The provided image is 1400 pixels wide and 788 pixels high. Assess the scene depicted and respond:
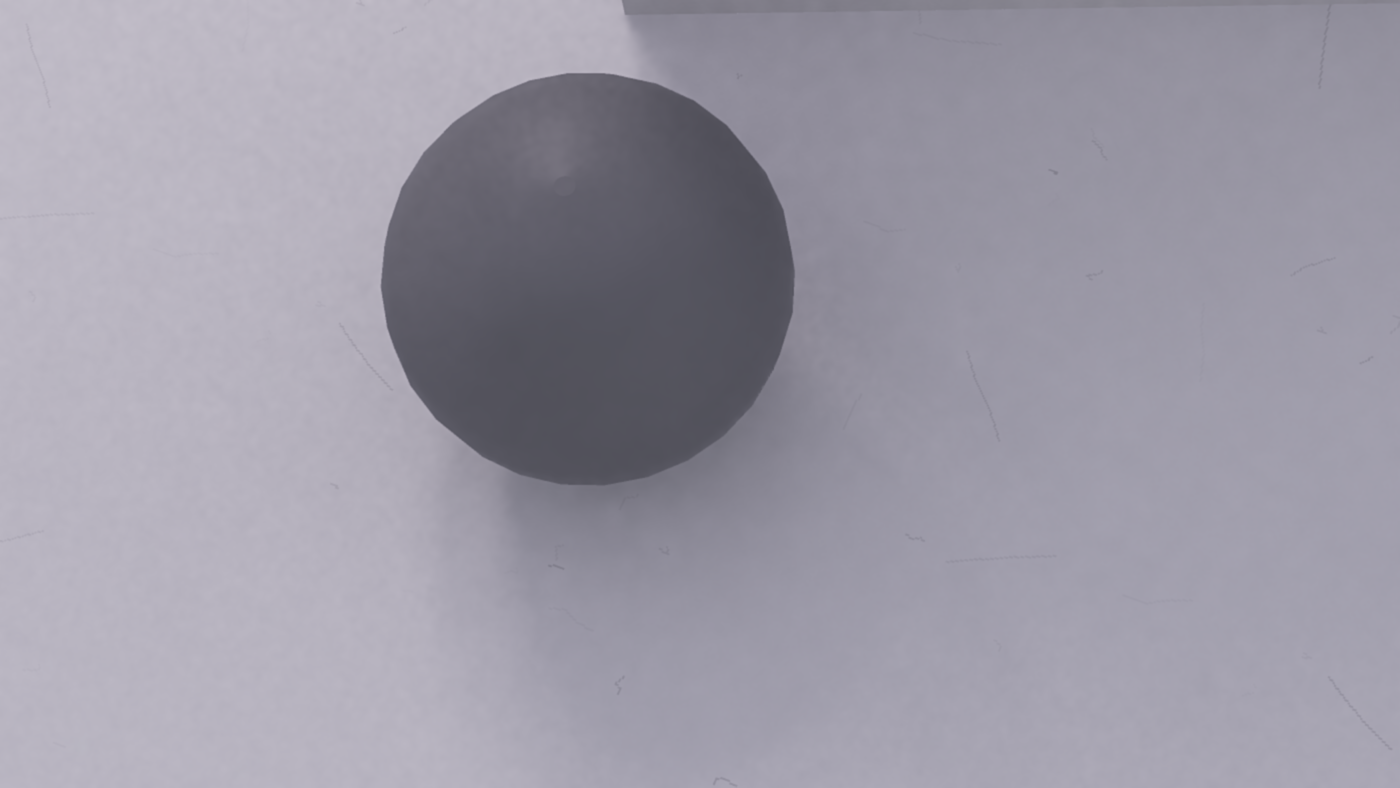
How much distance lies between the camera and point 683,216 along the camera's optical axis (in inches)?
27.35

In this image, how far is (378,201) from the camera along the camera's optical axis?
75.9cm

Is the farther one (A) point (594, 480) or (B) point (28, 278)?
(B) point (28, 278)

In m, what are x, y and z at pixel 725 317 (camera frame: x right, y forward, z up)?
(0.003, 0.698, 0.010)

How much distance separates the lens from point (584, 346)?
692mm

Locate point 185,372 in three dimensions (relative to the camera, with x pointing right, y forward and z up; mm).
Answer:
(-74, 750, 3)

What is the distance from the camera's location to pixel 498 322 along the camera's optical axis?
2.275 ft

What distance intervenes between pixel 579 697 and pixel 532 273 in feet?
0.219

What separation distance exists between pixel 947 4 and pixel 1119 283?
5.1cm

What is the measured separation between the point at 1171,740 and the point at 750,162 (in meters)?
0.097

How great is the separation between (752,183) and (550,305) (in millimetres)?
35

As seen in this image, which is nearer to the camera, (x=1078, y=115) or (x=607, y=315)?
(x=607, y=315)

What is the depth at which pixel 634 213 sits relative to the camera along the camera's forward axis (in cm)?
69.2

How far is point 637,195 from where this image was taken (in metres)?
0.693

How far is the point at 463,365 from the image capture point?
0.699 m

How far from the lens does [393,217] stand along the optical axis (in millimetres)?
712
